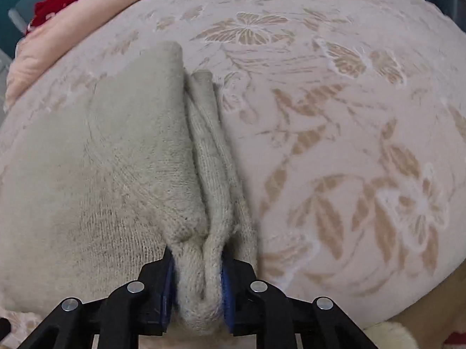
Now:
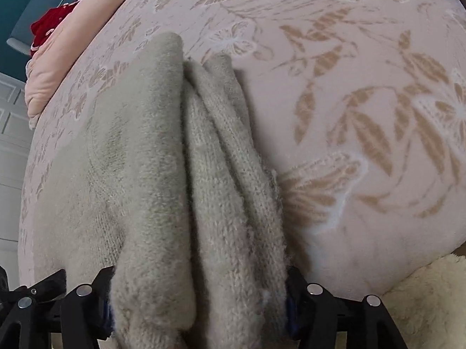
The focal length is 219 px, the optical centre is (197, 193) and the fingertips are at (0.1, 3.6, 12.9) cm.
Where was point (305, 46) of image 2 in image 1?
[291, 118]
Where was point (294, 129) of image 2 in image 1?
[260, 202]
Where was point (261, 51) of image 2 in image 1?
[247, 112]
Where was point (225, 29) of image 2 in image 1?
[218, 76]
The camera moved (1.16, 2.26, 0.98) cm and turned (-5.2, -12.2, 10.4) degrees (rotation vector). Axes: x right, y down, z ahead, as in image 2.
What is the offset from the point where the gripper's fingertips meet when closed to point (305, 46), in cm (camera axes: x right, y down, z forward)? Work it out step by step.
Same point in image 1: (291, 118)
Lens distortion: too large to triangulate
Depth by eye ≈ 12.4 cm
Right of the camera ≈ 8.3 cm
Down from the camera ≈ -11.2 cm
Offset = (right, down, depth) − fingertips = (8.3, -11.2, 12.4) − (0.1, 3.6, 12.9) = (8.2, -14.8, -0.5) cm
Is that point where the fingertips would close? no
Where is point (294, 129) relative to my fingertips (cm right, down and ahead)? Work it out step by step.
Same point in image 1: (260, 202)
Lens distortion: too large to triangulate
Depth by eye ≈ 12.0 cm
Right of the camera ≈ 5.9 cm
Down from the camera ≈ -3.9 cm
Offset = (right, down, depth) − fingertips = (5.9, -3.9, 12.0) − (0.1, 3.6, 12.9) = (5.8, -7.5, -0.9) cm
Is that point where the fingertips would close? no
